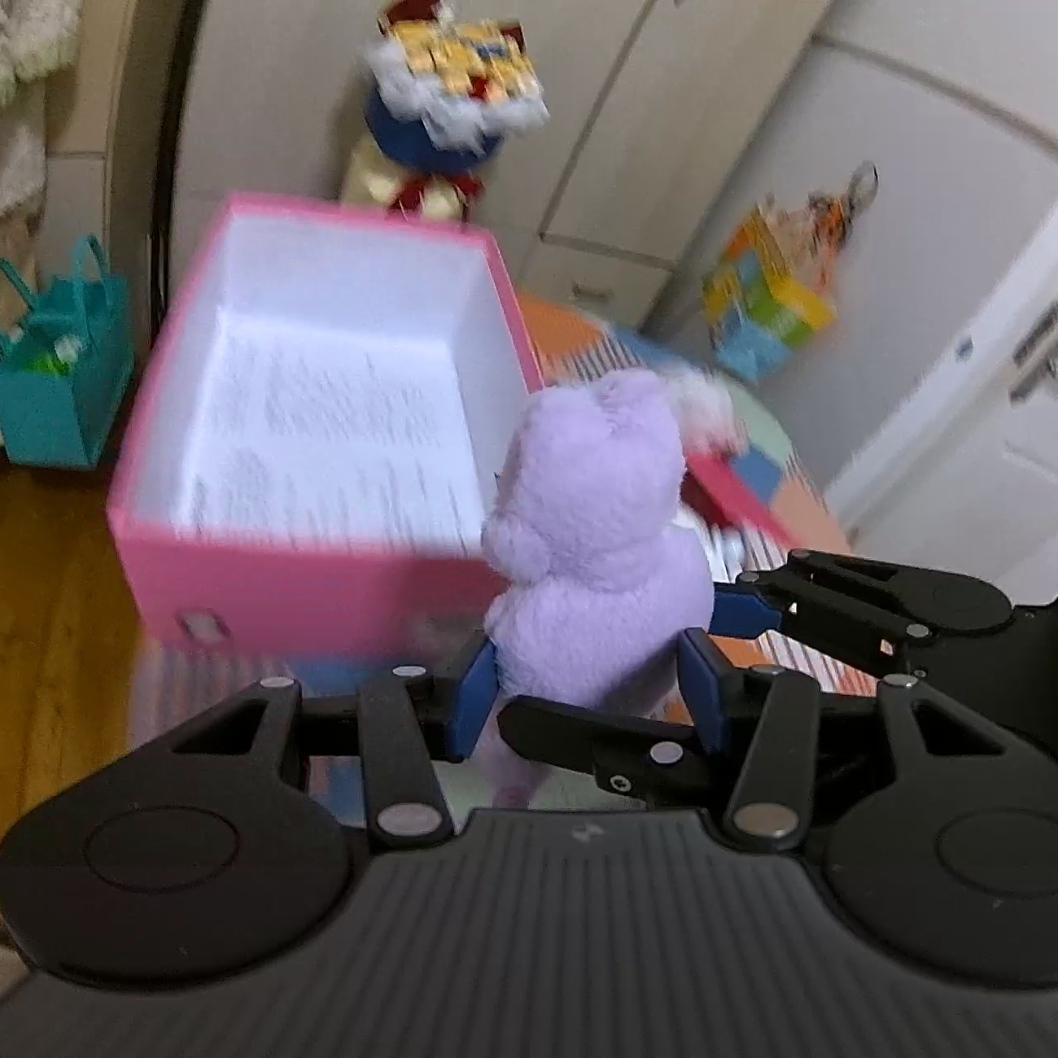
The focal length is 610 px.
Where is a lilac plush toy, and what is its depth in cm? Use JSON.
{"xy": [602, 522], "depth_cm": 13.4}
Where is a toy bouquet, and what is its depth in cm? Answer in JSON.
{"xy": [448, 90], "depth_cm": 60.0}
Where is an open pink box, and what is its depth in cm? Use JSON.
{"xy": [293, 570], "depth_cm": 21.4}
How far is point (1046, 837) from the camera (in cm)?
4.6
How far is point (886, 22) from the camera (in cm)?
75.6
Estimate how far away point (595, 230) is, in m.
1.151
